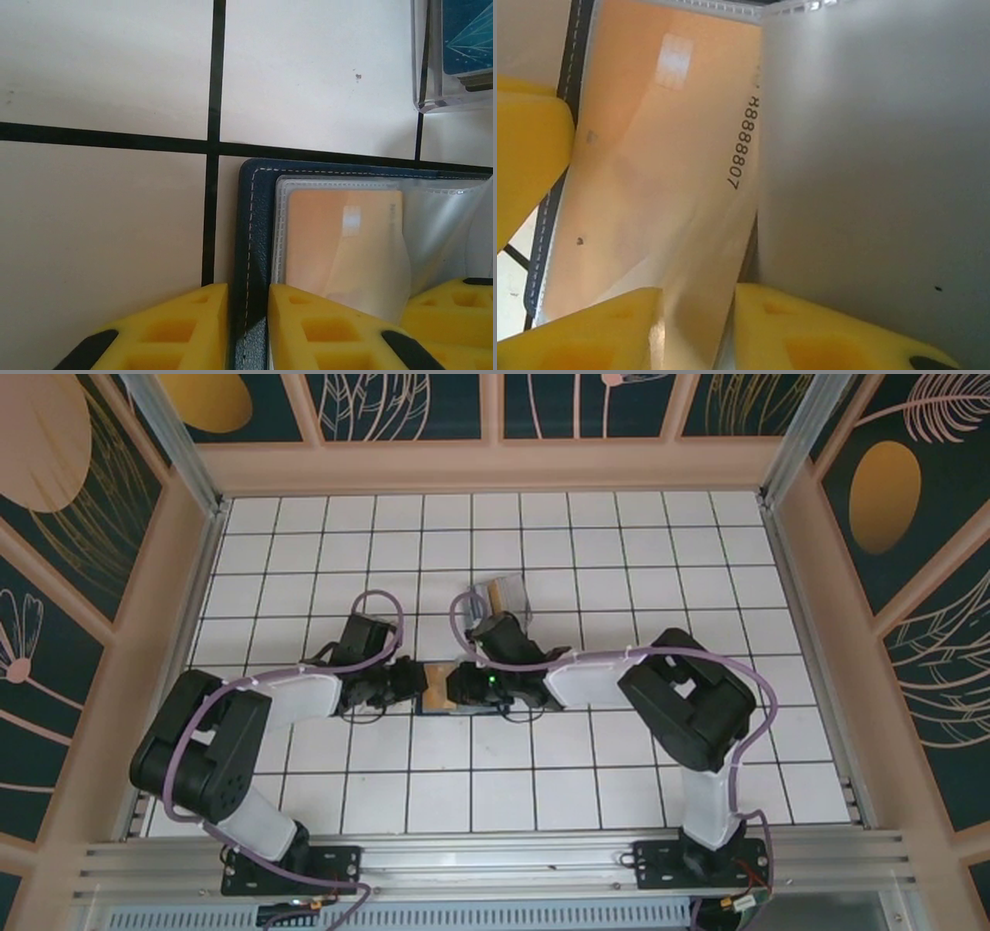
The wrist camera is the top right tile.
> What's the camera's distance to the tan-gold credit card at (653, 143)?
(A) 50mm
(B) 106mm
B
> to point at the tan-gold credit card at (653, 143) how must the gripper move in left right and up down
(A) 10mm to the left, 24mm up
(B) 10mm to the left, 24mm down
A
